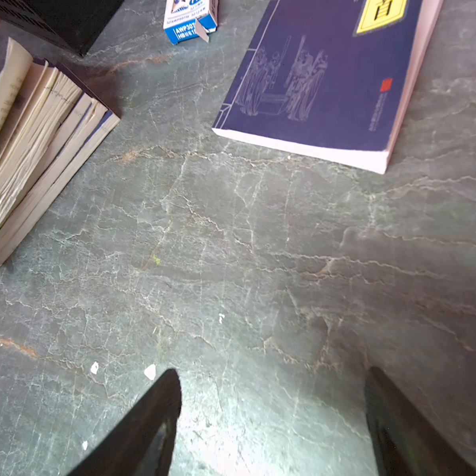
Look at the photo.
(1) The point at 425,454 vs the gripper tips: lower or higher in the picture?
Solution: lower
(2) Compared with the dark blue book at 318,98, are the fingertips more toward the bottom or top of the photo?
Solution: bottom
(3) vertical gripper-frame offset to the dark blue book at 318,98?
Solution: 8.4 cm up
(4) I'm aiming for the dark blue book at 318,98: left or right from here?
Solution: right
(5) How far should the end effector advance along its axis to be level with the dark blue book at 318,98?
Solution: about 13.7 cm
